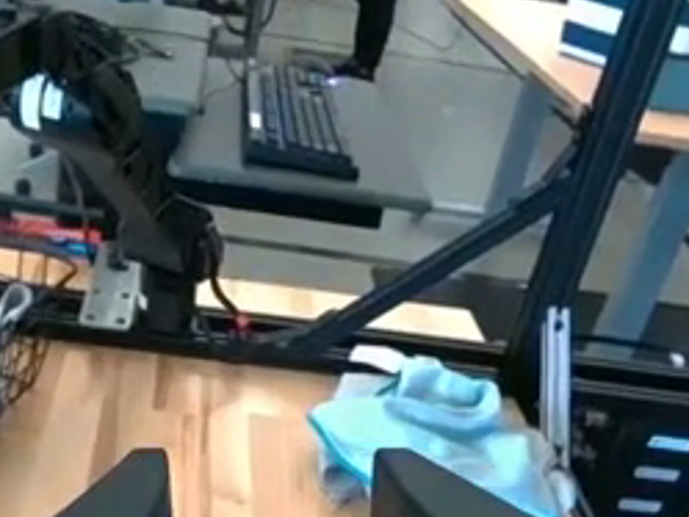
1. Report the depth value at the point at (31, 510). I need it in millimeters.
628
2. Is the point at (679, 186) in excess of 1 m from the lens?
yes
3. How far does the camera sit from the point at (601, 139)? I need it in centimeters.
82.4
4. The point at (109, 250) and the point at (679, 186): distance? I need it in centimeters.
186.1
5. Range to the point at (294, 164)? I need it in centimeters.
120.6
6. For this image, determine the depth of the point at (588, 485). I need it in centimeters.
97.8
